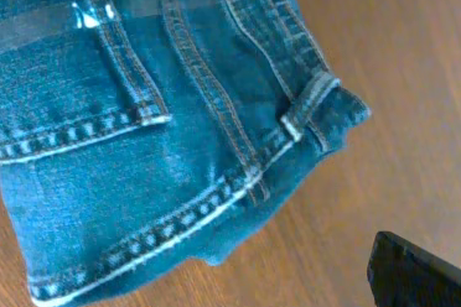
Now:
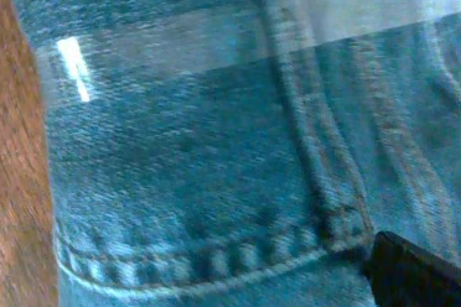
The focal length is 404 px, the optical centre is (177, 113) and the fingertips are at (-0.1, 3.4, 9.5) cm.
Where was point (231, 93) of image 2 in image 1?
[64, 45]
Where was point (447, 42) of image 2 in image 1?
[248, 14]
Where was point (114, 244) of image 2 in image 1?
[15, 132]
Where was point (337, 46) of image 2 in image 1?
[145, 21]
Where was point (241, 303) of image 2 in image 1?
[90, 157]
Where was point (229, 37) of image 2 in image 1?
[62, 19]
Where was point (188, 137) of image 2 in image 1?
[43, 69]
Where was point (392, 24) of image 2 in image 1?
[195, 5]
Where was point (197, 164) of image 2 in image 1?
[51, 82]
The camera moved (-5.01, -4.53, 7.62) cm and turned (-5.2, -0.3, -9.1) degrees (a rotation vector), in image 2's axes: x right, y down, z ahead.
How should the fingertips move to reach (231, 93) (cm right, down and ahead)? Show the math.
Same point in image 1: (64, 45)
Lens distortion: small
Corrected for the turn = (64, 45) rotated by (5.2, 0.3, 9.1) degrees = (79, -10)
Disparity in x = 79 − 231 = -152 px
Pixels from centre = 79 − 177 = -98 px
Depth = (focal length × move right − pixels from centre × move ahead) / disparity = (404 × (-5.01) − (-98) × 7.62) / (-152) = (-2024.04 − (-746.76)) / (-152) = -1277.28 / (-152) = 8.4 cm
Right of the camera = (x − centre x) × depth / focal length = (231 − 177) × 8.4 / 404 = 1.1 cm
Down from the camera = (y − centre y) × depth / focal length = (93 − 113) × 8.4 / 404 = -0.4 cm
Offset = (right, down, depth) − fingertips = (1.1, -0.4, 8.4) − (-0.1, 3.4, 9.5) = (1.2, -3.8, -1.1) cm
Between the fingers? no
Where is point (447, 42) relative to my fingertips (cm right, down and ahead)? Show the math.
Same point in image 1: (248, 14)
Lens distortion: small
Corrected for the turn = (248, 14) rotated by (5.2, 0.3, 9.1) degrees = (270, -13)
Disparity in x = 270 − 447 = -177 px
Pixels from centre = 270 − 177 = 93 px
Depth = (focal length × move right − pixels from centre × move ahead) / disparity = (404 × (-5.01) − 93 × 7.62) / (-177) = (-2024.04 − 708.66) / (-177) = -2732.7 / (-177) = 15.4 cm
Right of the camera ≈ 10.5 cm
Down from the camera ≈ -2.8 cm
Offset = (right, down, depth) − fingertips = (10.5, -2.8, 15.4) − (-0.1, 3.4, 9.5) = (10.6, -6.2, 5.9) cm
Between the fingers? no
